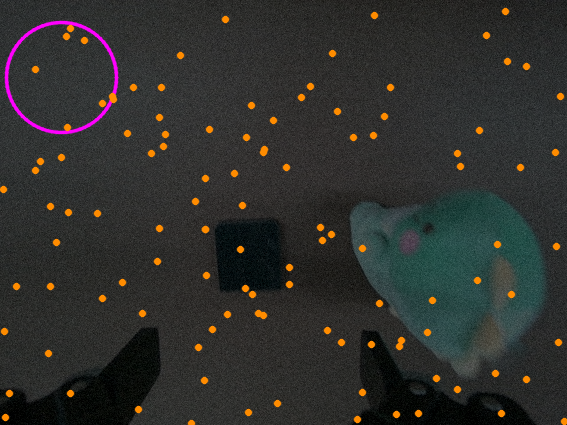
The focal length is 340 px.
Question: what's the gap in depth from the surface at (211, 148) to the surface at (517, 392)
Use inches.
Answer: 2.3

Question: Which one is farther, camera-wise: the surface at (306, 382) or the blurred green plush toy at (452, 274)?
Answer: surface at (306, 382)

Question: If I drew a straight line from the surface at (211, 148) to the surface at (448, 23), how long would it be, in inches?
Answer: 11.0

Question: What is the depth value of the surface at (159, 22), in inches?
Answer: 13.8

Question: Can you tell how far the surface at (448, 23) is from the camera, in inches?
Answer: 13.7

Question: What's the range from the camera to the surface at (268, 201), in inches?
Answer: 15.3

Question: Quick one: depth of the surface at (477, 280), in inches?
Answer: 8.5

